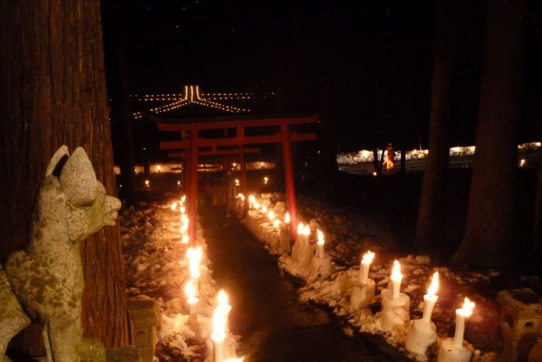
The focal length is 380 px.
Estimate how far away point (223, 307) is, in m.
3.936
